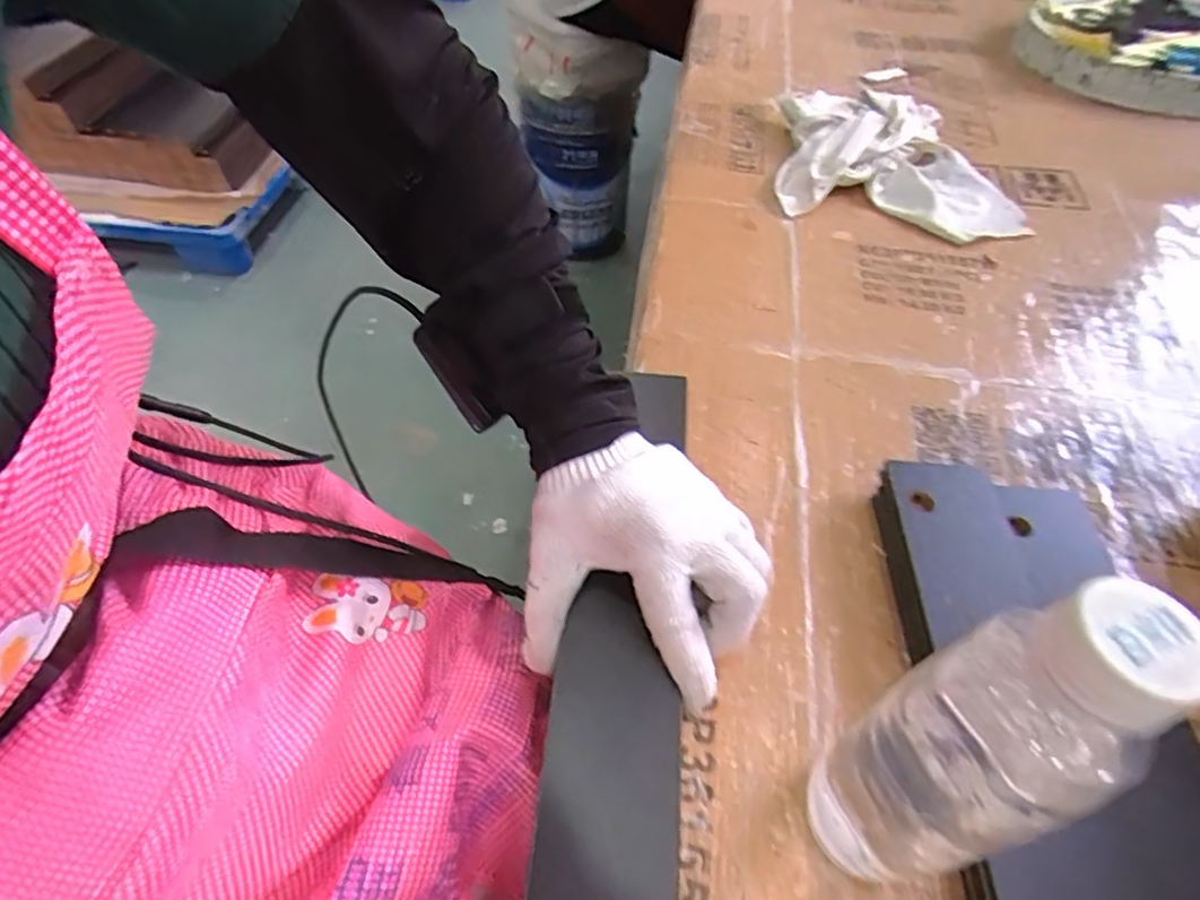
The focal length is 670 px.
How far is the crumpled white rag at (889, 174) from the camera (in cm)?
63.0
